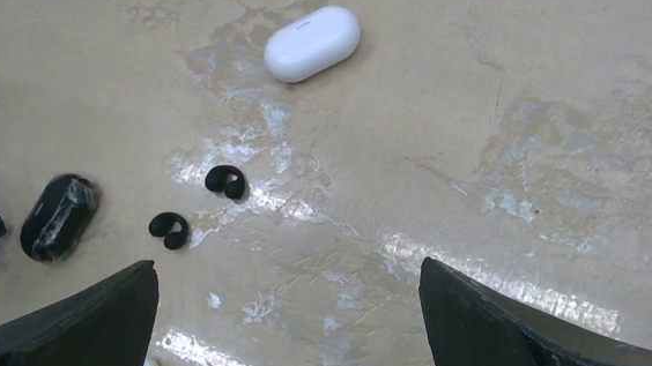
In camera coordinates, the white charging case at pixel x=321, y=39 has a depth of 0.292 meters.
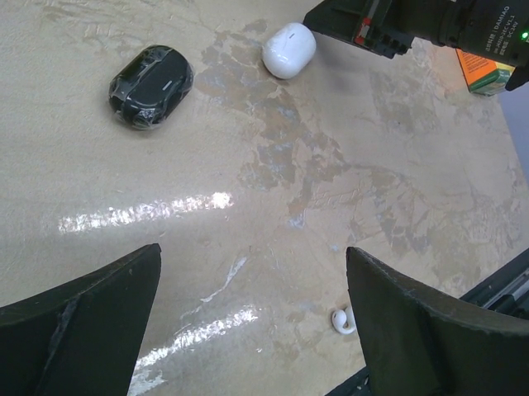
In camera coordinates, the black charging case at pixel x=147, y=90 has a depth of 0.204 meters.
